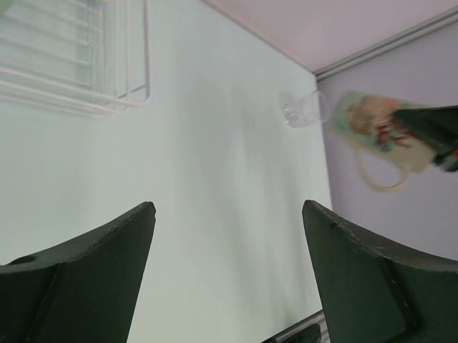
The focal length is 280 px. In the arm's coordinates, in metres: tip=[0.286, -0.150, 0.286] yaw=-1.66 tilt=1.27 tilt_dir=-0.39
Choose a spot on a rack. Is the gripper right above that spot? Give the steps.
Rack: pixel (75, 56)
Where the gripper would land: (73, 230)
Error right in the picture ≈ -0.030 m
Error up in the picture ≈ 0.235 m
Picture right, in the arm's axes = (cos(yaw), sin(yaw)) = (cos(-1.66), sin(-1.66)) = (-0.089, -0.996)
Picture up, in the arm's axes = (-sin(yaw), cos(yaw)) = (0.996, -0.089)
Move = error right · picture right + error up · picture up = -0.030 · (-0.089, -0.996) + 0.235 · (0.996, -0.089) = (0.237, 0.009) m
New position = tip + move = (0.286, -0.150) + (0.237, 0.009) = (0.523, -0.141) m
Length of the move = √(0.237² + 0.009²) = 0.237 m
Lined up (within 0.02 m)? 0.237 ≥ 0.02, so no
